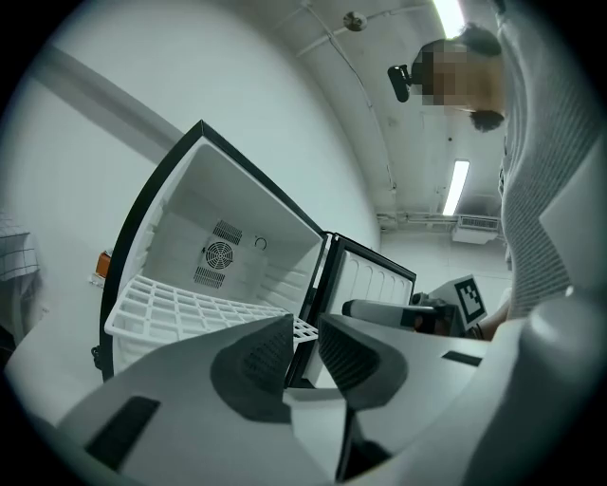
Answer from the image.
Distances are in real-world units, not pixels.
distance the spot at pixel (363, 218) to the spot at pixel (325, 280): 7.8 feet.
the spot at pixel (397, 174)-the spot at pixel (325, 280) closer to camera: The spot at pixel (325, 280).
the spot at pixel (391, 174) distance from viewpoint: 6.6 feet.
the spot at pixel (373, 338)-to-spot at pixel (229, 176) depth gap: 0.6 feet.
